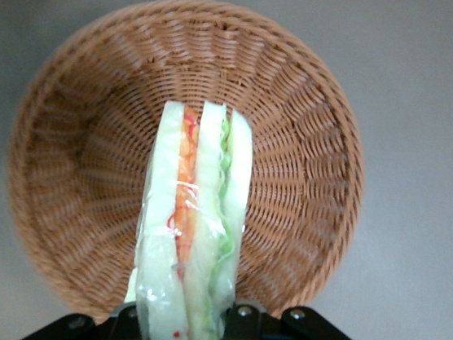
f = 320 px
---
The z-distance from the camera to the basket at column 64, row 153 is 281 mm.
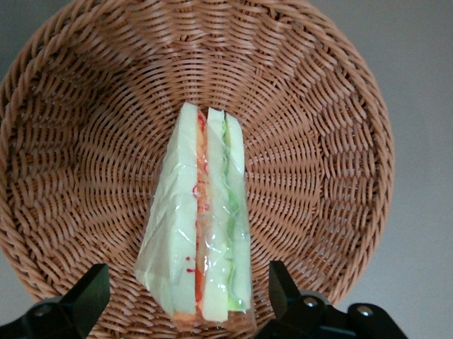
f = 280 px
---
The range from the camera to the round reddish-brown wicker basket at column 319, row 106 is 231 mm.
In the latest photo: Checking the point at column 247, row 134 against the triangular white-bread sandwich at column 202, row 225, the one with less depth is the triangular white-bread sandwich at column 202, row 225.
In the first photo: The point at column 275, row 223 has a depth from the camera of 309 mm.
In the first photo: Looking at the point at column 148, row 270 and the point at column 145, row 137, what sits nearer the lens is the point at column 148, row 270.
